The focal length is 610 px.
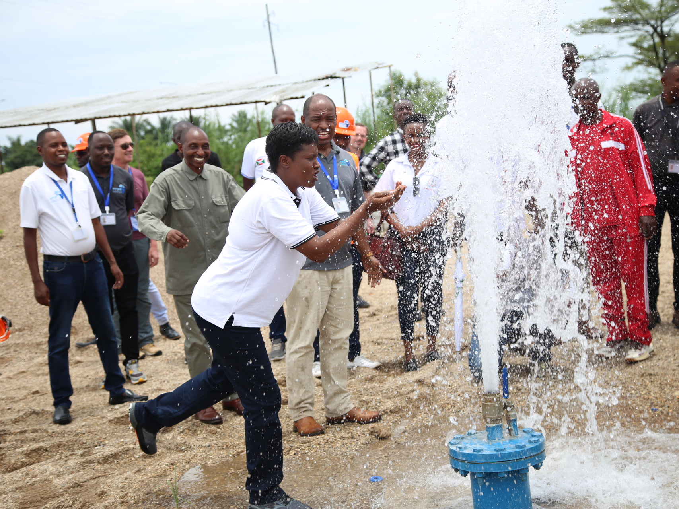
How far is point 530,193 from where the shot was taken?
164 inches

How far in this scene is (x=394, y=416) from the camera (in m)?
4.40

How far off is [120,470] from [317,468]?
127 cm

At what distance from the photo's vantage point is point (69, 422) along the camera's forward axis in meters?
4.84

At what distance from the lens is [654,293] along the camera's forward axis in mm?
5859

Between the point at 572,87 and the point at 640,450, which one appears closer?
the point at 640,450

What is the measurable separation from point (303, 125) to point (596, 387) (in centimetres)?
294

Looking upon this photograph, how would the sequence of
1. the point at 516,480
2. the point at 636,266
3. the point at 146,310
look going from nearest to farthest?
the point at 516,480
the point at 636,266
the point at 146,310

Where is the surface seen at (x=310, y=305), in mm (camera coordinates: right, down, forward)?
(-191, 342, 4105)

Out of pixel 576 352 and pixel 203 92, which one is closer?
pixel 576 352

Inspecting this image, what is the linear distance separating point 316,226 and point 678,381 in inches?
119

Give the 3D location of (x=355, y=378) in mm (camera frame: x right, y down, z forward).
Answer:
(135, 1077, 5311)

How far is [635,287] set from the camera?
4.97 meters

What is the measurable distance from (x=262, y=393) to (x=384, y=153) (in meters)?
4.02

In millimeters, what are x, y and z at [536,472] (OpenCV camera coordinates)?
(1088, 1208, 3366)

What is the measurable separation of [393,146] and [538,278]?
2.47 metres

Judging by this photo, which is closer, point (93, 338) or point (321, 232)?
point (321, 232)

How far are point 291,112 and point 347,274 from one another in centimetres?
236

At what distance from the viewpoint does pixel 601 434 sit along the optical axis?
12.5 feet

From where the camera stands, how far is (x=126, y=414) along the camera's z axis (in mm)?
4908

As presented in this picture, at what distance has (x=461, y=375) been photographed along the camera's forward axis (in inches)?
200

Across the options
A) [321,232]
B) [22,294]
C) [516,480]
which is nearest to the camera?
[516,480]

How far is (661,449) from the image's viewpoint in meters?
3.51
